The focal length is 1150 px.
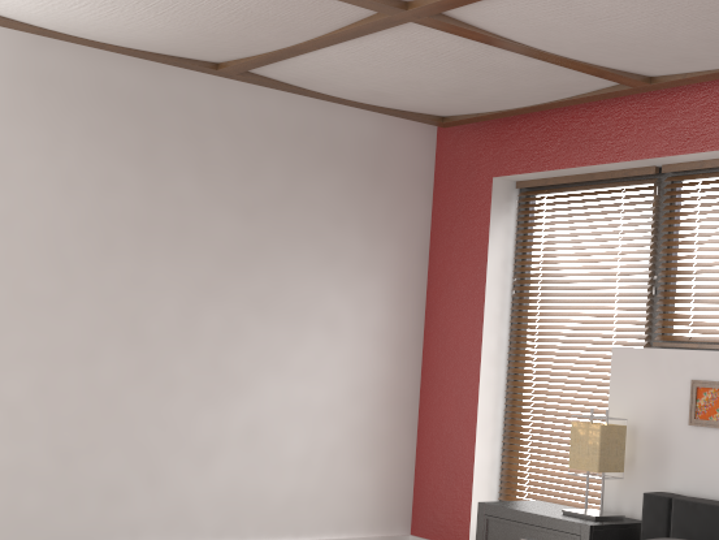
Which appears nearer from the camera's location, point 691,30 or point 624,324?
point 691,30

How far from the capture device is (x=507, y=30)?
451 cm

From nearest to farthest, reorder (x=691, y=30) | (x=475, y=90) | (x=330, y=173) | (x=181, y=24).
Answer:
(x=691, y=30) → (x=181, y=24) → (x=475, y=90) → (x=330, y=173)

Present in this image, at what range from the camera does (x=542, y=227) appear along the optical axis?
635 centimetres

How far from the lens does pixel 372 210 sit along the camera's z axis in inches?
255

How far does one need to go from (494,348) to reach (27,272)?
8.32 ft

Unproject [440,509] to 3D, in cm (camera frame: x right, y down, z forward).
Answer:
(45, 135, 643)

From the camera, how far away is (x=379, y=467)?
6.48 meters

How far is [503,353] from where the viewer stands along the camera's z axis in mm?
6390

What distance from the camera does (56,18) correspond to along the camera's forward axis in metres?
4.69

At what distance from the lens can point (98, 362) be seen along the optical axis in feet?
18.0

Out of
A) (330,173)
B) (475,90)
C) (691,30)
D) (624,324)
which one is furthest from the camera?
(330,173)

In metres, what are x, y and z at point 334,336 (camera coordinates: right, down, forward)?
(-0.14, 0.37, 6.32)

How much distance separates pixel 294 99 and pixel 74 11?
1835 millimetres

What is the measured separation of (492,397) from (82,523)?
7.54ft

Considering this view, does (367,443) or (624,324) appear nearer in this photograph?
(624,324)

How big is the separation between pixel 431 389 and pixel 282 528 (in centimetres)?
119

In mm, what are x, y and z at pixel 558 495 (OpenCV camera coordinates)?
(1041, 1176, 5973)

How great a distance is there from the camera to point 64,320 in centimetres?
538

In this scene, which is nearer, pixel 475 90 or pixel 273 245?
pixel 475 90

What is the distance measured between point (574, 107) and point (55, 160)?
2584mm

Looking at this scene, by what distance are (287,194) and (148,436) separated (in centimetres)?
148

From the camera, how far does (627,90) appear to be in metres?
5.30
